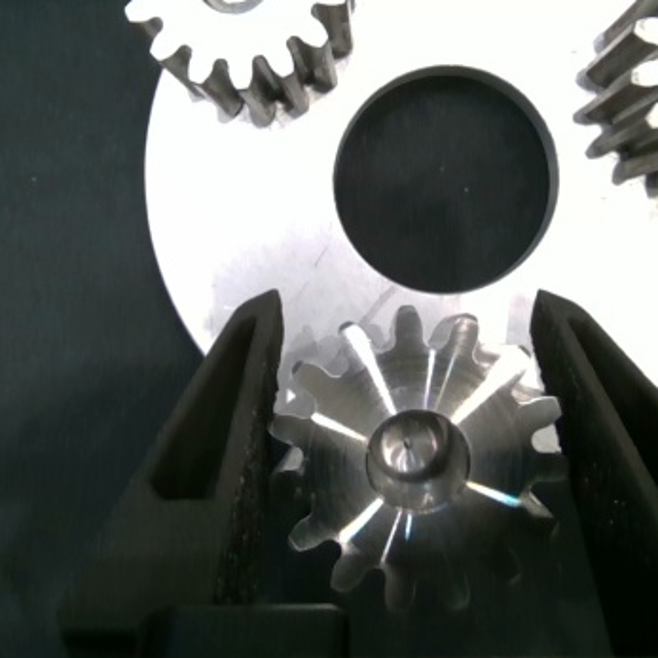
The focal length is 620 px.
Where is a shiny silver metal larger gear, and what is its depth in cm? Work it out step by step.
Location: (420, 433)
Edges: (397, 312), (447, 606)
Span in pixels = √((447 - 397)² + (606 - 312)²) = 298 px
Real span ≈ 4.7 cm
Distance from the camera = focal length × real span / span in pixels = 620 × 4.7 / 298 = 9.8 cm
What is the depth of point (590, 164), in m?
0.135
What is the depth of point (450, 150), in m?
0.141
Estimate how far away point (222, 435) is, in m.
0.091
